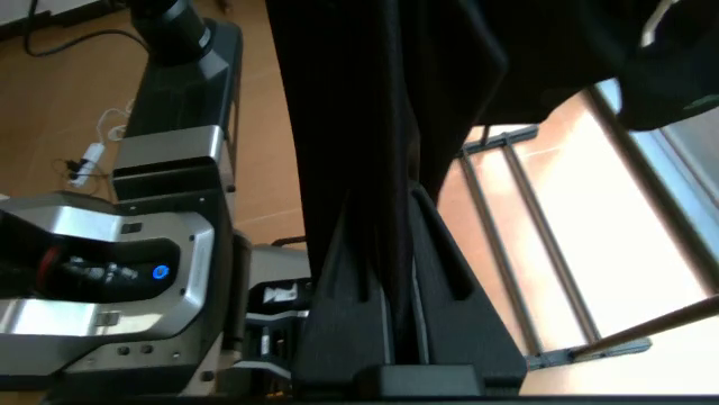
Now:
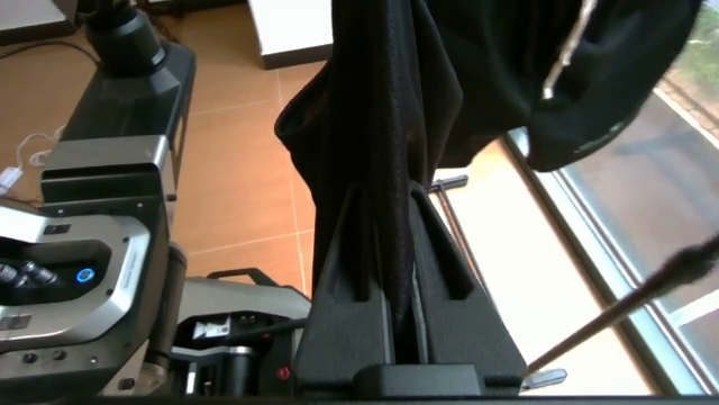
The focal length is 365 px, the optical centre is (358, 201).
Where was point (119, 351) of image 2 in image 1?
[197, 347]
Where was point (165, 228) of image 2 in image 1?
[227, 221]
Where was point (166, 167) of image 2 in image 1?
[223, 156]
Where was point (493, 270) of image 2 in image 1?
[566, 231]
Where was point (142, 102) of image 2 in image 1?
[193, 91]
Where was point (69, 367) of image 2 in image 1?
[156, 361]
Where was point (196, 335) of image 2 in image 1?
[265, 300]
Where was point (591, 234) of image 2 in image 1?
[688, 189]
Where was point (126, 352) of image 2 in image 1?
[203, 348]
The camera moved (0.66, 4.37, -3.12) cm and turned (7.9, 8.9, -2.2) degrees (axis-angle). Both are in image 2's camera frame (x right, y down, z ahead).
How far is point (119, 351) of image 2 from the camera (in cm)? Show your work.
Match in image 1: (197, 347)
Lens distortion: small
Corrected for the turn = (197, 347) rotated by (-7.9, -8.9, 2.2) degrees = (101, 418)
Shift in y = 418 - 351 = 67 px
Pixels from centre = 418 - 201 = 217 px
Depth = (focal length × move down - pixels from centre × move ahead) / shift = (365 × 4.37 - 217 × (-3.12)) / 67 = (1595.05 - (-677.04)) / 67 = 2272.09 / 67 = 33.9 cm
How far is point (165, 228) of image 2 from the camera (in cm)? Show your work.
Match in image 1: (227, 221)
Lens distortion: small
Corrected for the turn = (227, 221) rotated by (-7.9, -8.9, 2.2) degrees = (154, 269)
Shift in y = 269 - 228 = 41 px
Pixels from centre = 269 - 201 = 68 px
Depth = (focal length × move down - pixels from centre × move ahead) / shift = (365 × 4.37 - 68 × (-3.12)) / 41 = (1595.05 - (-212.16)) / 41 = 1807.21 / 41 = 44.1 cm
